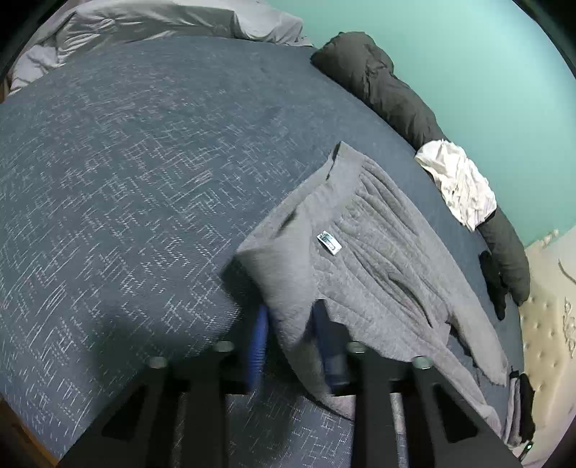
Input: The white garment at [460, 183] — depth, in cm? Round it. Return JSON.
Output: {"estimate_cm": 66}
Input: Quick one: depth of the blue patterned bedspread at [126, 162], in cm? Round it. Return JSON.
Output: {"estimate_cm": 14}
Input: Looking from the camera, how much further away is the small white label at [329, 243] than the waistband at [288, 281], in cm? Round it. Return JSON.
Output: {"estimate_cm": 7}
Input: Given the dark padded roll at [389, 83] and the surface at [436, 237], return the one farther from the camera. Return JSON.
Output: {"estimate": "dark padded roll at [389, 83]"}
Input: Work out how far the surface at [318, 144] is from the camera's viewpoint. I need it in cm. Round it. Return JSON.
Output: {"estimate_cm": 32}
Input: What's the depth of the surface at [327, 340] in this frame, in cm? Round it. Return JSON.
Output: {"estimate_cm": 9}
